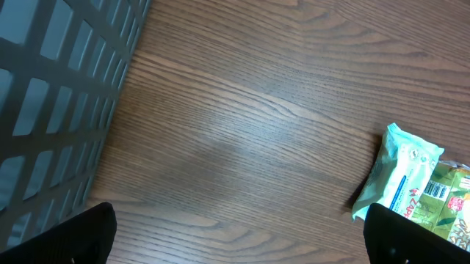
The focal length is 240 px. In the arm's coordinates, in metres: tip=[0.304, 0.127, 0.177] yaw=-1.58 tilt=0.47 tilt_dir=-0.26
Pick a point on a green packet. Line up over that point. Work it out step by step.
Green packet: at (441, 215)
Where the gripper would land: (215, 161)
Gap right in the picture ~ 0.277 m
Gap up in the picture ~ -0.066 m
Picture right, in the arm's axes = (cos(yaw), sin(yaw)) = (cos(-1.58), sin(-1.58)) = (-0.009, -1.000)
Picture up, in the arm's axes = (-sin(yaw), cos(yaw)) = (1.000, -0.009)
Move = gap right * picture right + gap up * picture up = 0.277 * (-0.009, -1.000) + (-0.066) * (1.000, -0.009) = (-0.068, -0.276) m
Target = tip + move = (0.304, 0.127) + (-0.068, -0.276) = (0.236, -0.149) m
Distance to move = sqrt((-0.068)**2 + (-0.276)**2) = 0.284 m
Lined up before moving (within 0.02 m)? 0.284 >= 0.02, so no
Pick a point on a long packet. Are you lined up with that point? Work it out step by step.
Long packet: at (407, 160)
Where the gripper would land: (215, 161)
Gap right in the picture ~ 0.219 m
Gap up in the picture ~ 0.003 m
Picture right, in the arm's axes = (cos(yaw), sin(yaw)) = (cos(-1.58), sin(-1.58)) = (-0.009, -1.000)
Picture up, in the arm's axes = (-sin(yaw), cos(yaw)) = (1.000, -0.009)
Move = gap right * picture right + gap up * picture up = 0.219 * (-0.009, -1.000) + 0.003 * (1.000, -0.009) = (0.001, -0.219) m
Target = tip + move = (0.304, 0.127) + (0.001, -0.219) = (0.305, -0.092) m
Distance to move = sqrt(0.001**2 + (-0.219)**2) = 0.219 m
Lined up (within 0.02 m)? 0.219 >= 0.02, so no
